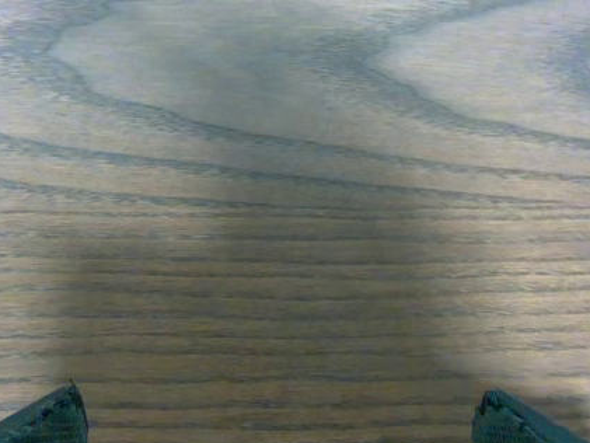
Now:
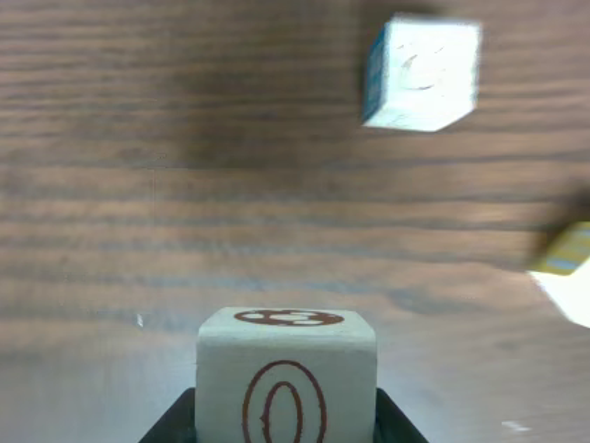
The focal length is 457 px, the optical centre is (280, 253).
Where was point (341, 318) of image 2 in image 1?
moved
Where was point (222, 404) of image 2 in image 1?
moved
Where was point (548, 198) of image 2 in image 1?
out of view
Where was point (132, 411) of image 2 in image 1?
out of view
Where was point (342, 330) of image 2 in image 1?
moved
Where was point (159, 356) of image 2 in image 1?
out of view
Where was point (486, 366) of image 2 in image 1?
out of view
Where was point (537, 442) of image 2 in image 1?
out of view
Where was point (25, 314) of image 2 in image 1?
out of view
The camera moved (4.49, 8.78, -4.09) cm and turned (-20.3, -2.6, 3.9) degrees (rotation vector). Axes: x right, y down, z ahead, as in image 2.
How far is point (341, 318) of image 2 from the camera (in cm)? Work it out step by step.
Match in image 1: it moved, so can't triangulate
Estimated depth: about 9.6 cm
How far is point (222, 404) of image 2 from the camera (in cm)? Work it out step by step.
Match in image 1: it moved, so can't triangulate
Estimated depth: about 7.8 cm
